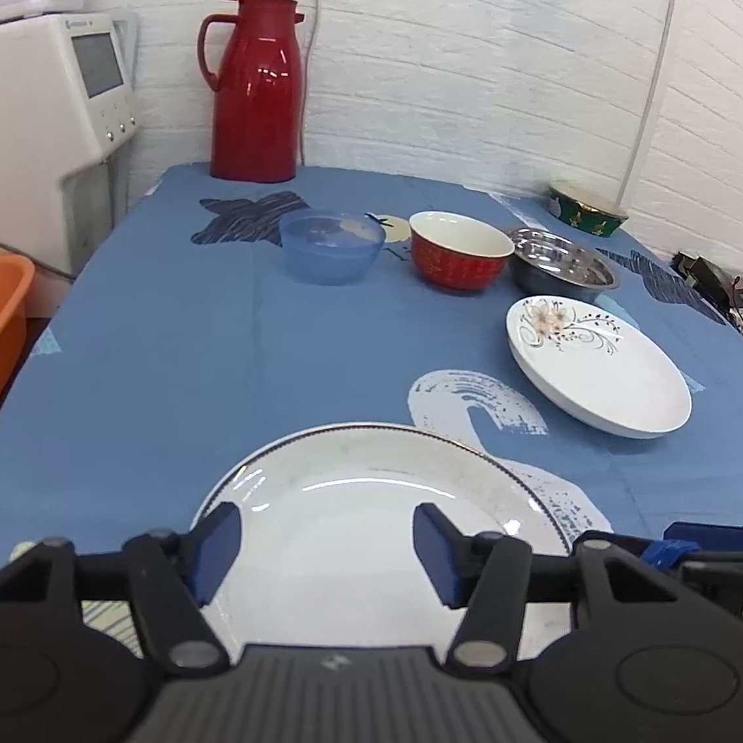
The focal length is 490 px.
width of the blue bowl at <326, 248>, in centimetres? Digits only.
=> 8.7
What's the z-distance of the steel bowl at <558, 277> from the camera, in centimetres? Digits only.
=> 43.2
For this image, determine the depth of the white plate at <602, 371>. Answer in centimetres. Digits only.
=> 39.0
